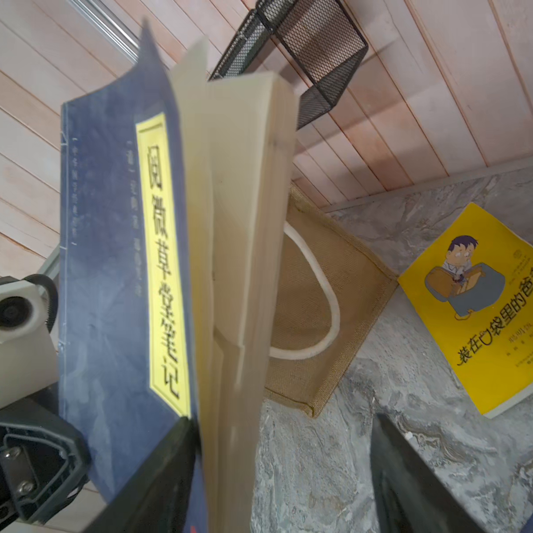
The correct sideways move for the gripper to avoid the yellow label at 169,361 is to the right.
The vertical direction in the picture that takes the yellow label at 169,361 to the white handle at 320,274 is up.
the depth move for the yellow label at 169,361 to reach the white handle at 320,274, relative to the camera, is farther
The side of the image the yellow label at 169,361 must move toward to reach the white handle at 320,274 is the right.
